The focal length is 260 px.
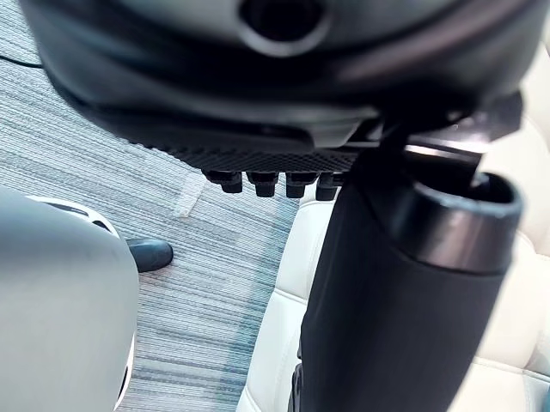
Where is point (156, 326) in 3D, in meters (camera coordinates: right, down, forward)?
(-0.279, 0.232, 0.553)

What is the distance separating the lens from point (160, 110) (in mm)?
50

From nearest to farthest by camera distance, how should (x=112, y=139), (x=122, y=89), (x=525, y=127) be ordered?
1. (x=122, y=89)
2. (x=525, y=127)
3. (x=112, y=139)

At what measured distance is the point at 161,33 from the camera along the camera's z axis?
40 mm

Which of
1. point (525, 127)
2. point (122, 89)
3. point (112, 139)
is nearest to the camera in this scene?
point (122, 89)

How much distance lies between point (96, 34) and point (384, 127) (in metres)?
0.054

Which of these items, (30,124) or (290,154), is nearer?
(290,154)

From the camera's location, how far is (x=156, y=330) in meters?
0.553

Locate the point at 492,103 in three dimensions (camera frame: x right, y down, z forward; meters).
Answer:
(0.041, -0.023, 0.050)

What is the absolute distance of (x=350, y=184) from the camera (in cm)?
6.3

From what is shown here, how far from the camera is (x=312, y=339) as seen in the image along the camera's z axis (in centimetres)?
7.0

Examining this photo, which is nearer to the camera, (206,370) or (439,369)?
(439,369)

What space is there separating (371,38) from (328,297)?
54mm

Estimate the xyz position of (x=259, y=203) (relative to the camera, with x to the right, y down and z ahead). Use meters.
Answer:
(-0.068, -0.039, 0.656)

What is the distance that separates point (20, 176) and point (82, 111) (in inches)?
24.20

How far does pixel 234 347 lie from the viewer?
0.610 m

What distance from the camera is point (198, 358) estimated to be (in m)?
0.581

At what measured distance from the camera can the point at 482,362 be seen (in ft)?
1.031

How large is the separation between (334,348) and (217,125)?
0.058 m

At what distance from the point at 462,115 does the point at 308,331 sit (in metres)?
0.064

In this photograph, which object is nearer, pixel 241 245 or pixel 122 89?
pixel 122 89

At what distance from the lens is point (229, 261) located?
2.026 ft
